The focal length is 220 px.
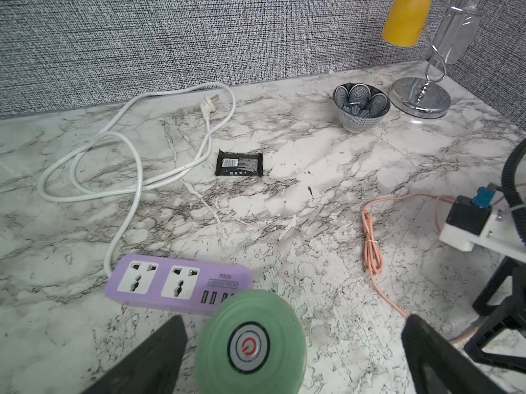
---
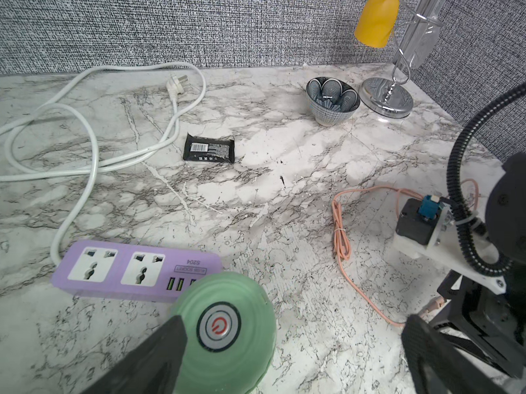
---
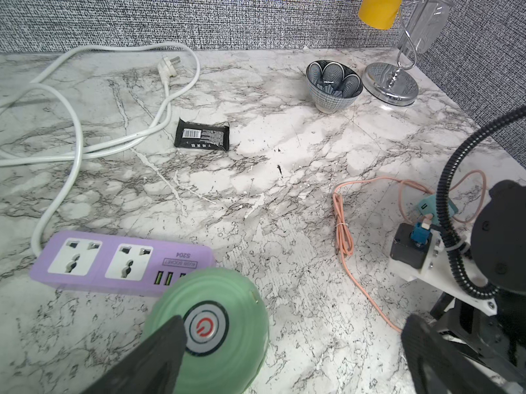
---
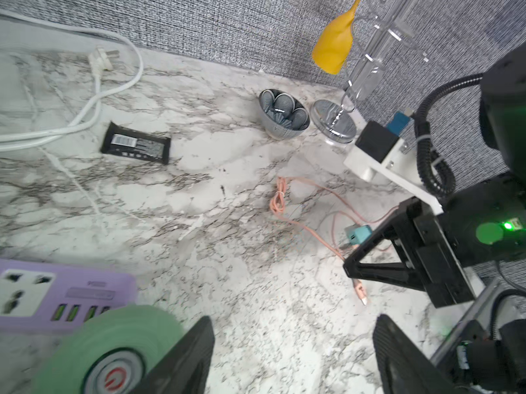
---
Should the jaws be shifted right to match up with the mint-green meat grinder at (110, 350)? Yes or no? No
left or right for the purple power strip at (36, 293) Left
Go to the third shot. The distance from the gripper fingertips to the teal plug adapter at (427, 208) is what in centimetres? Roughly 33.9 centimeters
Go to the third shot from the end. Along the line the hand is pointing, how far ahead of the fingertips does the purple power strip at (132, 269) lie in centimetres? Roughly 11.2 centimeters
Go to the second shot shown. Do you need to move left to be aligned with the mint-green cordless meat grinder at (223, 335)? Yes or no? Yes
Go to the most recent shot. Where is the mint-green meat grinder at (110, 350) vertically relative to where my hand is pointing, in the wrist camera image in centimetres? Down: 4.1 centimeters
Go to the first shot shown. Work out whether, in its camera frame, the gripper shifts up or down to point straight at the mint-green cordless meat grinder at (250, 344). Down
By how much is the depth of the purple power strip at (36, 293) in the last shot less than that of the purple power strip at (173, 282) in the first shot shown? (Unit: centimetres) 6.3 centimeters
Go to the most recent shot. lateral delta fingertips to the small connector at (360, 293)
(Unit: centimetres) Right: 11.5 centimeters
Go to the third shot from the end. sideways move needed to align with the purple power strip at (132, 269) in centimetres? Left: 16.5 centimeters
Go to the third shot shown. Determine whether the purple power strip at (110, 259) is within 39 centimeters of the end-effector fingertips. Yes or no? Yes
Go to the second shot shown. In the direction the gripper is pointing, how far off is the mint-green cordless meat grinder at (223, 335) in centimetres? Roughly 2.9 centimeters
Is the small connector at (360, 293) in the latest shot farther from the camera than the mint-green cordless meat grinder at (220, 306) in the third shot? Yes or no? Yes
